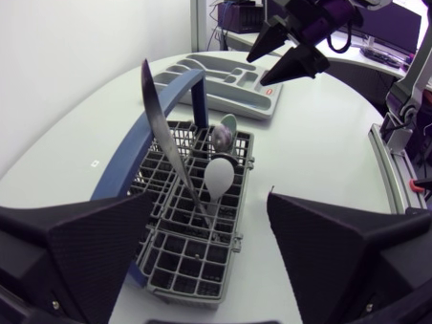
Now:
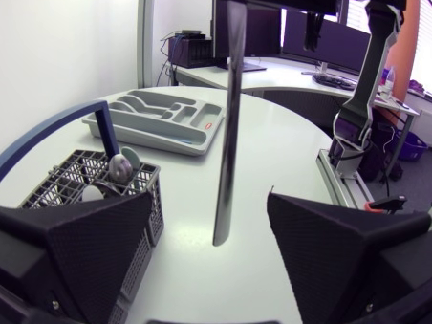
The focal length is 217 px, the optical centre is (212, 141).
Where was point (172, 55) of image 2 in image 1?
[223, 21]
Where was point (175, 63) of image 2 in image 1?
[226, 28]
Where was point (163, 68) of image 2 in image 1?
[214, 32]
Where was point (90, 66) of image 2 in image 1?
[143, 30]
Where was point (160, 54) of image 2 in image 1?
[209, 19]
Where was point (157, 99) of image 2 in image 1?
[216, 64]
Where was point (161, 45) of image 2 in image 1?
[210, 10]
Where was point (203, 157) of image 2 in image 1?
[268, 121]
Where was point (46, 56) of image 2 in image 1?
[99, 22]
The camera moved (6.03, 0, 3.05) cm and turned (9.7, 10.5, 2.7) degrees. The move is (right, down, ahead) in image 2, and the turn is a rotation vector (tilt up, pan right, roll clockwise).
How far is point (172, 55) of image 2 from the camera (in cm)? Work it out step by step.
In image 1: (223, 21)
Lens distortion: too large to triangulate
Estimated depth ≈ 140.7 cm
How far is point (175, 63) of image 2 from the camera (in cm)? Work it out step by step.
In image 1: (226, 28)
Lens distortion: too large to triangulate
Estimated depth ≈ 141.8 cm
